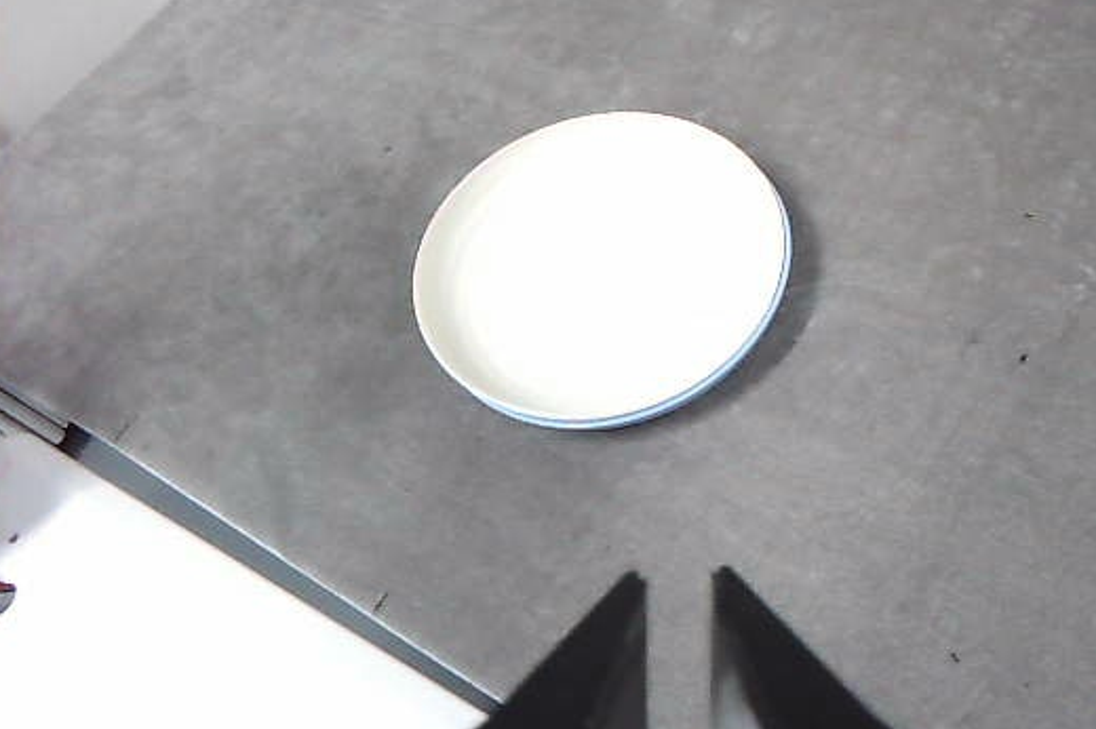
1. Hey, how wide's the stacked plates?
approx. 19.9 centimeters
2. Of the desk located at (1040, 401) and the stacked plates, which sits deeper in the scene?
the stacked plates
3. Measure the straight-line distance from the desk to the stacked plates located at (599, 264).
approx. 24.3 centimeters
